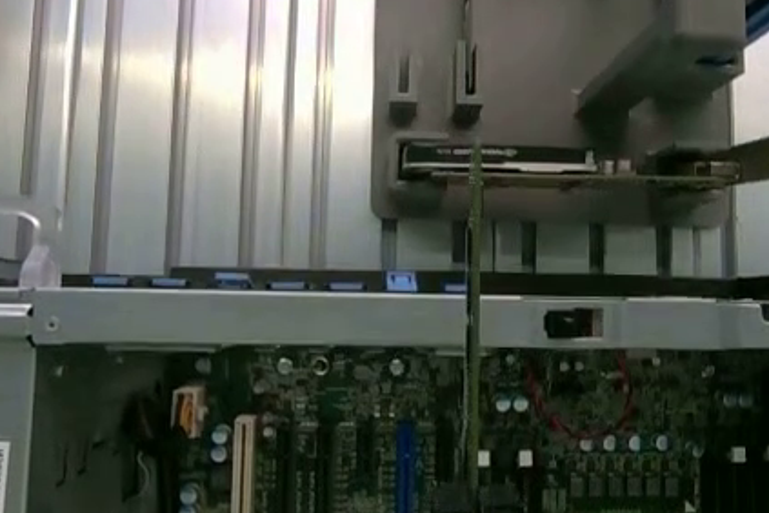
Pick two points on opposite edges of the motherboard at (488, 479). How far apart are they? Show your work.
Real span: about 28.0 cm
Edge pixels: (169, 479), (702, 479)
Apparent span = 702 - 169 = 533 px
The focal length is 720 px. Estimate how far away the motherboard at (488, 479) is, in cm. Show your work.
Distance from the camera = focal length * real span / apparent span = 720 * 28.0 / 533 = 37.8 cm
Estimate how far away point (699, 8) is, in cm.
27.9
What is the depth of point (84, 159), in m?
0.392
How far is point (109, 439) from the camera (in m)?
0.291
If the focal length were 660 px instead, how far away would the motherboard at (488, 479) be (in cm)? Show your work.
Distance from the camera = focal length * real span / apparent span = 660 * 28.0 / 533 = 34.7 cm
